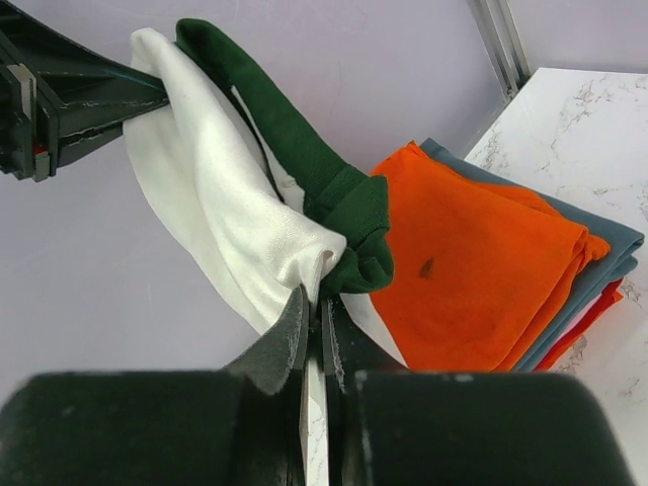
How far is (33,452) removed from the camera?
0.099ft

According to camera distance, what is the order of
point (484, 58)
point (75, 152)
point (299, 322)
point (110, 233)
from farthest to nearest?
point (484, 58)
point (110, 233)
point (75, 152)
point (299, 322)

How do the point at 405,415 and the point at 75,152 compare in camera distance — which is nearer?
the point at 405,415

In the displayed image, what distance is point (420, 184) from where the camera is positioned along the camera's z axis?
1.313 feet

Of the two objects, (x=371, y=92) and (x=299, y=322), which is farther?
(x=371, y=92)

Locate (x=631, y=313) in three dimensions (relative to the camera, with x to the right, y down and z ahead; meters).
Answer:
(0.272, 0.061, 0.344)

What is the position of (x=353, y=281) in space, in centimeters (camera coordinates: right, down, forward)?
(1.1, 1.3, 13.8)

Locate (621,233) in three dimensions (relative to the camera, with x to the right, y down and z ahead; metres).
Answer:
(0.224, -0.008, 0.294)

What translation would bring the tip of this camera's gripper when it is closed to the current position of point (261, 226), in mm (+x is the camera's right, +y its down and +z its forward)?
(-22, -28, 5)

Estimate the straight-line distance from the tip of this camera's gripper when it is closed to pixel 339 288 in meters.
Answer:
0.016

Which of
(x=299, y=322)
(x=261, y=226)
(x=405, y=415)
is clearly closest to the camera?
(x=405, y=415)

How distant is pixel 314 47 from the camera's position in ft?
1.436

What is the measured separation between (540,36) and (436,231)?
35.4 centimetres

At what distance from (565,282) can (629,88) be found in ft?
1.069

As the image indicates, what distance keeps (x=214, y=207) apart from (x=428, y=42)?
0.454 metres

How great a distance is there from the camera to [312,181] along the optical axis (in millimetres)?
188

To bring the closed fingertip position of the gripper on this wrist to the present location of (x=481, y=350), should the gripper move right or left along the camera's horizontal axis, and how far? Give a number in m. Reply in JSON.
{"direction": "right", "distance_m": 0.117}

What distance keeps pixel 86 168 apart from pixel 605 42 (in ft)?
1.933

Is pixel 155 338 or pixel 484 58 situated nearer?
pixel 155 338

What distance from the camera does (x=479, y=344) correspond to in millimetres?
288

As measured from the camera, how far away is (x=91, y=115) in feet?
0.693

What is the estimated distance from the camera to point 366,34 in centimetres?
46.1

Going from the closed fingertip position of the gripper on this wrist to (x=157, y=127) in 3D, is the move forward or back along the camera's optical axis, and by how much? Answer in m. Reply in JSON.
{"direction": "forward", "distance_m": 0.095}

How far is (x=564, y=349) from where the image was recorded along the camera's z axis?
350 mm

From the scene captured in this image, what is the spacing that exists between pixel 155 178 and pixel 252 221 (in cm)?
12.2

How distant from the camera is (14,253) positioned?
0.377m

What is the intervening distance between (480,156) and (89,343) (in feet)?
1.786
